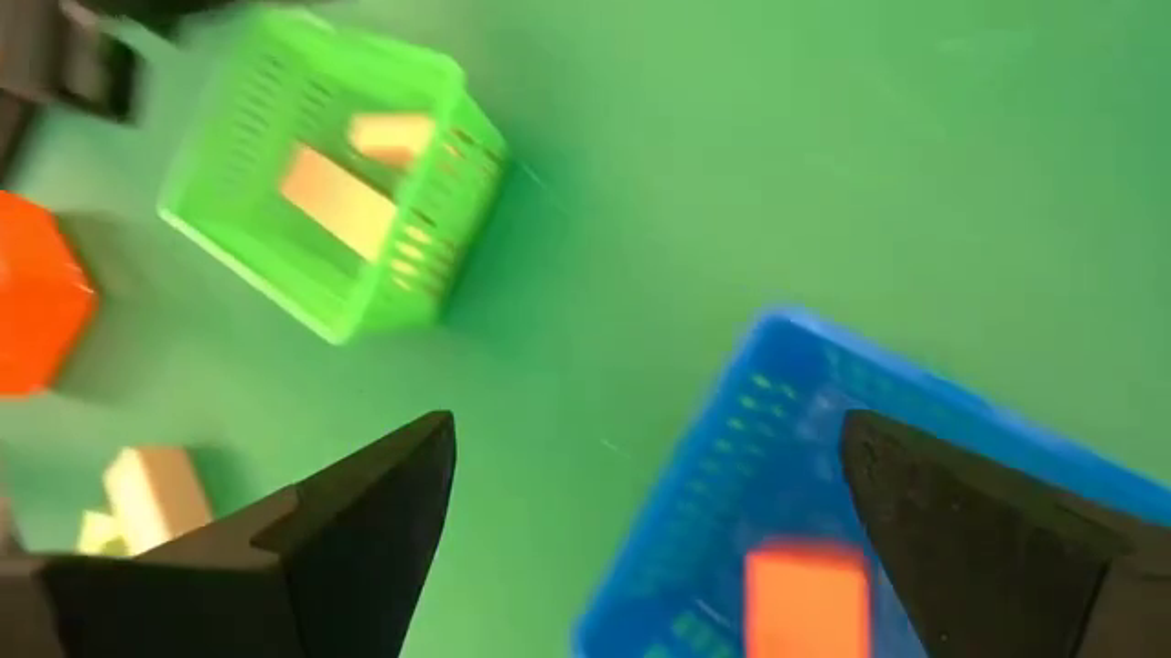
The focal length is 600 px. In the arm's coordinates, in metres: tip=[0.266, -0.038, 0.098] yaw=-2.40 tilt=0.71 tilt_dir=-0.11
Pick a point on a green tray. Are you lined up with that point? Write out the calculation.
Green tray: pixel (319, 72)
Where the gripper would land if lowered straight down: (729, 430)
Offset right in the image: about -0.208 m
Offset up in the image: about 0.176 m
Image right, in the arm's axes = (cos(yaw), sin(yaw)) = (cos(-2.40), sin(-2.40)) = (-0.737, -0.675)
Image up, in the arm's axes = (-sin(yaw), cos(yaw)) = (0.675, -0.737)
Move = offset right * image right + offset up * image up = -0.208 * (-0.737, -0.675) + 0.176 * (0.675, -0.737) = (0.272, 0.011) m
Goal = tip + move = (0.266, -0.038) + (0.272, 0.011) = (0.538, -0.027) m
Length of the move = sqrt(0.272^2 + 0.011^2) = 0.272 m
Lined up (within 0.02 m)? 0.272 >= 0.02, so no
